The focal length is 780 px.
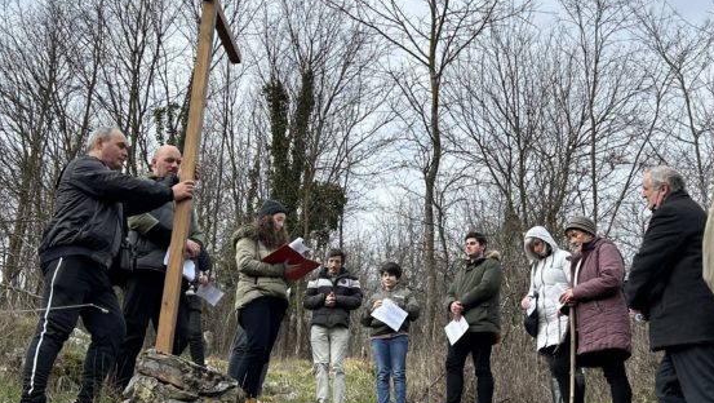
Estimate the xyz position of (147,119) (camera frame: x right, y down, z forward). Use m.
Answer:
(-5.39, -2.14, 20.63)

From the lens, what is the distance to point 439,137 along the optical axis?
49.1ft

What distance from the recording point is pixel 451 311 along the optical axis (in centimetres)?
815

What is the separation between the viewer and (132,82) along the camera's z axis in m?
20.6

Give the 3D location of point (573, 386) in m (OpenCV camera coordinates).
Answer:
(1.78, 1.52, 6.33)

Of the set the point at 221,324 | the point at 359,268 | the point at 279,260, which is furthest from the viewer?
the point at 359,268

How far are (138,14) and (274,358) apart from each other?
31.5ft

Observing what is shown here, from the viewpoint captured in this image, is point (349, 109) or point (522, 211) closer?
point (522, 211)

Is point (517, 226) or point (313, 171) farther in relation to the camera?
point (313, 171)

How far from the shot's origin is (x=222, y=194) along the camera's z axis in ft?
79.1

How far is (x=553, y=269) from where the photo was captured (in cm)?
743

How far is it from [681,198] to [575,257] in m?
1.75

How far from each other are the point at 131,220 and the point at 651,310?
12.9ft

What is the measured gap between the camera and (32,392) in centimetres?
492

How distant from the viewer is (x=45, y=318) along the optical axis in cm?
500

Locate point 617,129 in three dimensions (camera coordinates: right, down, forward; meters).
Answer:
(5.21, -1.43, 15.18)

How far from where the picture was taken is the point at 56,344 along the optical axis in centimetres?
506

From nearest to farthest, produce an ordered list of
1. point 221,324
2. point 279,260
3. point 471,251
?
point 279,260 < point 471,251 < point 221,324

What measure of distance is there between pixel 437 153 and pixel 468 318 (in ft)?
22.9

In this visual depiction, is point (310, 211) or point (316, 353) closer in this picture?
point (316, 353)

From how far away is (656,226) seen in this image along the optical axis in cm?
477

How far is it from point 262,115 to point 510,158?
11167 mm

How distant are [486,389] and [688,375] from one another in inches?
141
